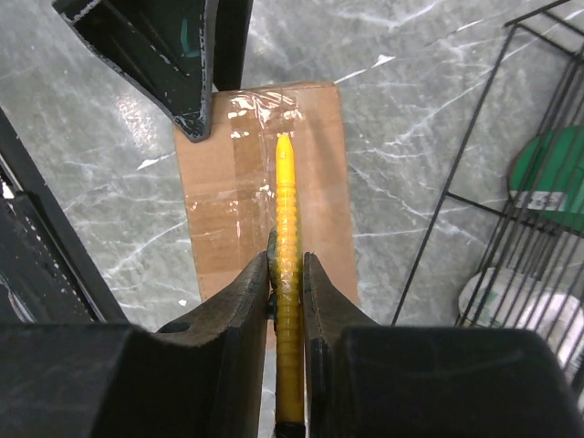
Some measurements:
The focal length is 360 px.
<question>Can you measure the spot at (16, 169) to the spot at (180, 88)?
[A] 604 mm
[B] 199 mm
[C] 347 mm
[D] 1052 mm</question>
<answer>C</answer>
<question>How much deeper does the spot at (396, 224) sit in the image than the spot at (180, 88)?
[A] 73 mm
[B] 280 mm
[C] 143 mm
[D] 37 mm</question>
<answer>B</answer>
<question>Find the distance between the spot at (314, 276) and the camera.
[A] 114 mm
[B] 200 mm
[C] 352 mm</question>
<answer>A</answer>
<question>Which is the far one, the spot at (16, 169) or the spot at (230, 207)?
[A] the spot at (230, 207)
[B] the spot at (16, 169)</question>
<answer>B</answer>
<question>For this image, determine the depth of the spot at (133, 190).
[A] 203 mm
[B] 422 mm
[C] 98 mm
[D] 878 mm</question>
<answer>B</answer>
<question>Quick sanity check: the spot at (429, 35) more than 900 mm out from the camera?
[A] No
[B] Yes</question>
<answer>A</answer>
